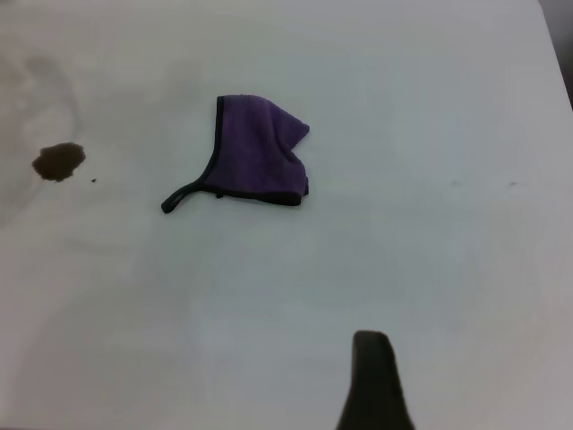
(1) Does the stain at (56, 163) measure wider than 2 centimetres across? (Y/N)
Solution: Y
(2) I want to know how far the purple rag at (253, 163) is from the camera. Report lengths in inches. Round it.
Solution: 23
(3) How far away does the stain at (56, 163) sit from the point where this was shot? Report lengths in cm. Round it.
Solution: 58
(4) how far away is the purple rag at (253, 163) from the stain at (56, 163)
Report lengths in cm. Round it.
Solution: 21
